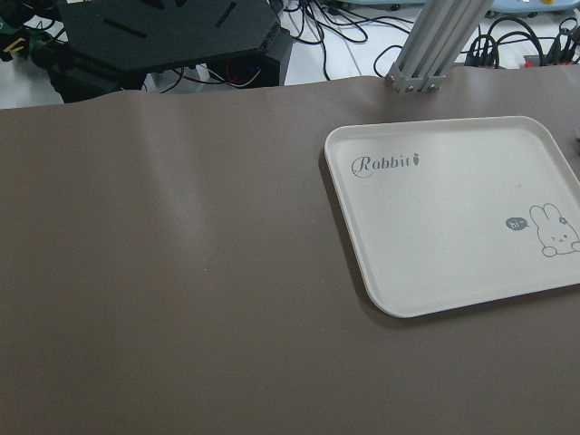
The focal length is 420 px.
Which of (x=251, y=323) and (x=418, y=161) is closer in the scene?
(x=251, y=323)

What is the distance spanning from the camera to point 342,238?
1.390 feet

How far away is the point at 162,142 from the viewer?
43.8 cm

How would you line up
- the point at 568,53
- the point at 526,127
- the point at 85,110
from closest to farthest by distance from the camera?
1. the point at 85,110
2. the point at 526,127
3. the point at 568,53

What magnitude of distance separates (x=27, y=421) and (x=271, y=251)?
0.232 metres

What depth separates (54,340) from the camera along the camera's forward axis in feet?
1.098

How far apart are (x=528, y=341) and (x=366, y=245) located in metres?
0.181

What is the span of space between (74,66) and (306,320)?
0.361 meters

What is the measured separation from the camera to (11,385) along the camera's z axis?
1.034 ft

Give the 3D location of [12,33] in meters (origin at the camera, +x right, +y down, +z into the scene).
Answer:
(-0.362, -0.242, 0.544)

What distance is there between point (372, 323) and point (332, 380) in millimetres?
65

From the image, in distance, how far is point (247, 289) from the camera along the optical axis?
383mm

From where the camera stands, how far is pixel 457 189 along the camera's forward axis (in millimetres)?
478

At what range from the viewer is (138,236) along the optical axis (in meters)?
0.386

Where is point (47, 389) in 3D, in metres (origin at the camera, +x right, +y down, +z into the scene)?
(-0.184, 0.129, 0.319)

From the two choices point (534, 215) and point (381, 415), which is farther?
point (534, 215)

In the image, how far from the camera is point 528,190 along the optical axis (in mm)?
498

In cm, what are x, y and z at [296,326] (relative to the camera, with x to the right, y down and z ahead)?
(0.6, 9.5, 37.5)

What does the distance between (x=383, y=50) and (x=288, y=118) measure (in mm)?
348

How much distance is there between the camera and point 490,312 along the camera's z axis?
1.367 ft

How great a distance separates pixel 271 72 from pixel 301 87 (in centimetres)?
6.4

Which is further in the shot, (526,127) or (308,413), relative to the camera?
(526,127)

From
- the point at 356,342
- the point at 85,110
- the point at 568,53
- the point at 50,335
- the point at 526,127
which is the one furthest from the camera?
the point at 568,53
